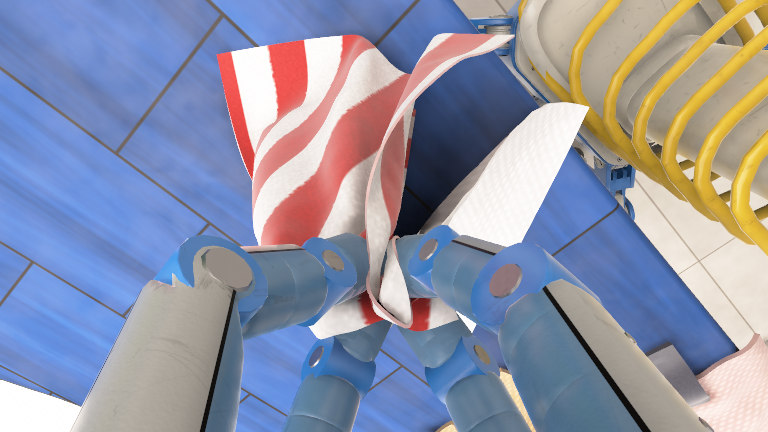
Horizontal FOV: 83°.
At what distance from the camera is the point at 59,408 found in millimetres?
428

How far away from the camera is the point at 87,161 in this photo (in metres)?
0.32

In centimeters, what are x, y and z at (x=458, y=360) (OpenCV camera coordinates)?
(2.1, 4.1, 12.4)

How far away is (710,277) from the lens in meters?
1.29

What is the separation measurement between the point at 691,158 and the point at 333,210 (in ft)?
2.18

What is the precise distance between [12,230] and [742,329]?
1.81 meters

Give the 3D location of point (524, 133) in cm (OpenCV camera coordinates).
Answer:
(9.4, -5.5, 28.9)

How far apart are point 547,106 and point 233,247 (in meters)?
0.25

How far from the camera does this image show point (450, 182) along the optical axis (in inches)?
12.97

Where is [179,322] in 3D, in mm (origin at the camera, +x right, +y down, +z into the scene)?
(-29, 15, 62)

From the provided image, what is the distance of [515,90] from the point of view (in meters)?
0.30

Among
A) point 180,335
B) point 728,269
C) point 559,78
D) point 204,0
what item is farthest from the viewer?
point 728,269

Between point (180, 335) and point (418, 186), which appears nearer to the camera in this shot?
point (180, 335)

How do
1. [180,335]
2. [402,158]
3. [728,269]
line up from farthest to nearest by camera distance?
[728,269] → [402,158] → [180,335]

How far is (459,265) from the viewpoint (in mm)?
94

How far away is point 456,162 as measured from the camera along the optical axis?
0.32 metres

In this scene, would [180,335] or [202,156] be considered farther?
[202,156]

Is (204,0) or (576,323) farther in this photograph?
(204,0)

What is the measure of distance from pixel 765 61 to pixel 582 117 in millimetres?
440

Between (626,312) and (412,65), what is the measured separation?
0.29m

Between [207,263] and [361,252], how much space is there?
5.2 cm

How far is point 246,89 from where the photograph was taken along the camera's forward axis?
0.29 m

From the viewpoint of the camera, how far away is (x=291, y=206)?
0.560 ft
